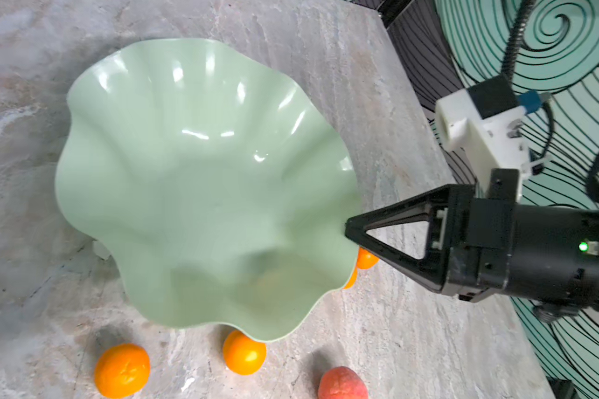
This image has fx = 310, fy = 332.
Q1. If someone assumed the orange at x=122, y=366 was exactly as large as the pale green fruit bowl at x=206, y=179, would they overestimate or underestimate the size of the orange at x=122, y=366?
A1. overestimate

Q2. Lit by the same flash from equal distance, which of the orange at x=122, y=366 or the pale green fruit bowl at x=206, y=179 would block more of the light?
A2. the pale green fruit bowl

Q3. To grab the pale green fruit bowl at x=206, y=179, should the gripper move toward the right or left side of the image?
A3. left

